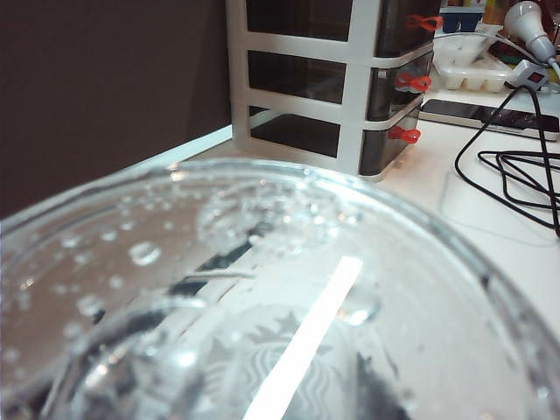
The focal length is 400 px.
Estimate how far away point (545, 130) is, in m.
0.460
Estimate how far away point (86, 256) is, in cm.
25.6
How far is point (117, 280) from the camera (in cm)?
23.7
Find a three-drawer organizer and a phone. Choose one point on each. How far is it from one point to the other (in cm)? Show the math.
Three-drawer organizer: at (329, 79), depth ≈ 33.5 cm
Phone: at (520, 122), depth ≈ 48.5 cm
Difference in the image plane ≈ 24.7 cm
Depth difference = 48.5 - 33.5 = 15.0 cm
Distance = √(difference in the image plane² + depth difference²) = √(24.7² + 15.0²) = 28.9 cm
